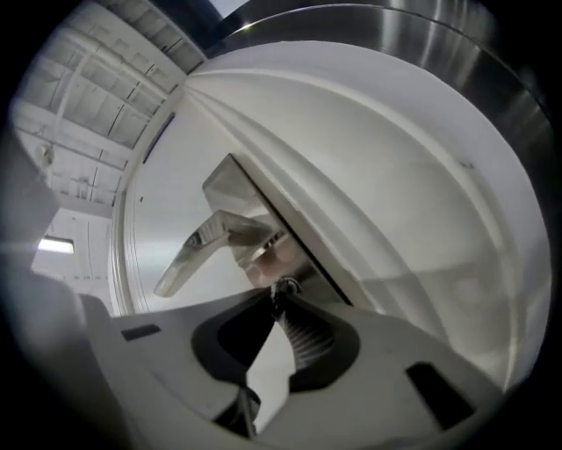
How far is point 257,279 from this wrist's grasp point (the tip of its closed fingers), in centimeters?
2.8

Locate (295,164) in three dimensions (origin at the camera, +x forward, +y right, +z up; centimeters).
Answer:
(10.5, 1.3, 4.9)

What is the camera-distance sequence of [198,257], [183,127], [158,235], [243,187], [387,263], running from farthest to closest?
[183,127] → [158,235] → [243,187] → [198,257] → [387,263]

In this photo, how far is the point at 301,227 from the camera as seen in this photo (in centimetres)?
12.4

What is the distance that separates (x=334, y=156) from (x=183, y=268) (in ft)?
0.500

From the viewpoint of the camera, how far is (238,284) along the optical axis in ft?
0.494

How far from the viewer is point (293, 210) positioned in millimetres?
130

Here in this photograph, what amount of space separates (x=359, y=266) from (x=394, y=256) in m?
0.025

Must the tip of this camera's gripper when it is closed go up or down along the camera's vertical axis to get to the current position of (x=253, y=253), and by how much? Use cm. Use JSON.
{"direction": "up", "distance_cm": 2.2}

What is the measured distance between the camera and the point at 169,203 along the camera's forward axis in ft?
0.797

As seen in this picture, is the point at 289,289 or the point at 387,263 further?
the point at 289,289

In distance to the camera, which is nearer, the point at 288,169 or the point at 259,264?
the point at 288,169

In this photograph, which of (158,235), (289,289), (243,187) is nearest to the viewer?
(289,289)

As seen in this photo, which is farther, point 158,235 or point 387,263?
point 158,235

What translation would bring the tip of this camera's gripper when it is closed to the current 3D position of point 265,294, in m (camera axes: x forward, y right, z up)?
(-0.011, -0.004, -0.004)

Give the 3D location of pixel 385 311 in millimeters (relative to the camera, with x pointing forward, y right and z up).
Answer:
(69, 75, -64)

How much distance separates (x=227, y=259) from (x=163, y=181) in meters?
0.317

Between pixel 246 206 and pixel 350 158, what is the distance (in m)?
0.114

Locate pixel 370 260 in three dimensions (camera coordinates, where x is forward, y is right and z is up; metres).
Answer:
(0.078, 0.061, -0.026)

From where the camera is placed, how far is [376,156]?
7.3 cm

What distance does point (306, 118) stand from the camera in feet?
0.315

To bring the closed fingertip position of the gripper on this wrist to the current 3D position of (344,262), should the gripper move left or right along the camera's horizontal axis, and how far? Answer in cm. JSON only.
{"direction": "right", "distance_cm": 5.3}

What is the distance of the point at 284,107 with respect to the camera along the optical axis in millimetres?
106

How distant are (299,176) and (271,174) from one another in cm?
2.7

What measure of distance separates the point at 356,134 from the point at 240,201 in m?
0.136

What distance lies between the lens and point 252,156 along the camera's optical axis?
0.425 feet

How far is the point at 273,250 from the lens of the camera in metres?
0.124
